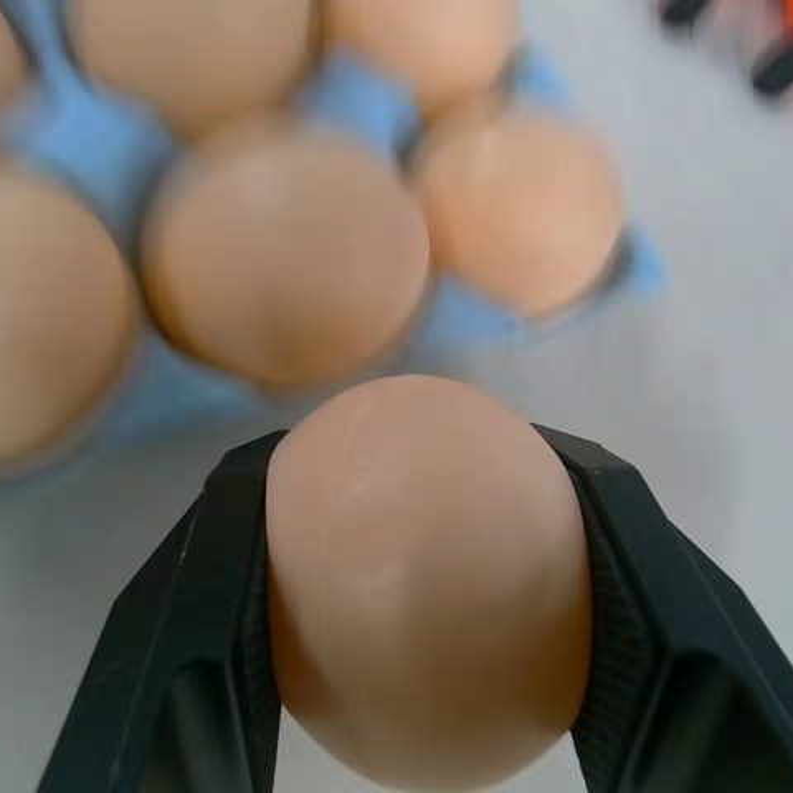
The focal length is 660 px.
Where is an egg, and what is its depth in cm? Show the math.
Position in the image: (433, 593)
Edges: (270, 590), (589, 578)
Span in pixels = √((589 - 270)² + (590 - 578)²) = 319 px
Real span ≈ 3.3 cm
Distance from the camera = focal length · real span / span in pixels = 660 · 3.3 / 319 = 6.8 cm
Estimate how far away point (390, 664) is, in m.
0.062
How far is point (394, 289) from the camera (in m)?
0.102
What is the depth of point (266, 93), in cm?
11.3
